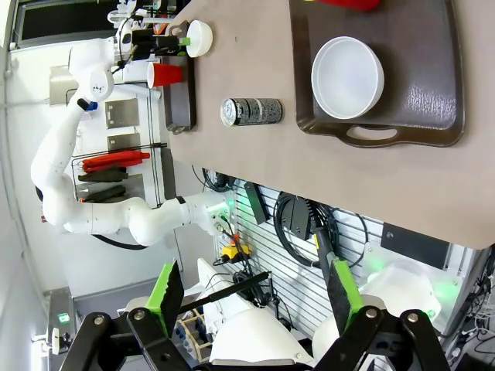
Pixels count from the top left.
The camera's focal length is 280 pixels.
How wide should I open the fingers to get around the dark can at (237,111), in cm? No need to be exact.
=> 5 centimeters
Sanity check: how long is the dark can at (237,111) really, in cm? No need to be exact.
=> 12 centimeters
Checking: how far is the tray at (411,34) from the red cup at (160,75), in cm? No need to be exact.
=> 78 centimeters
Please estimate how far the bowl at (199,34) lies from the dark can at (237,111). Answer in cm. No need to be exact.
=> 35 centimeters
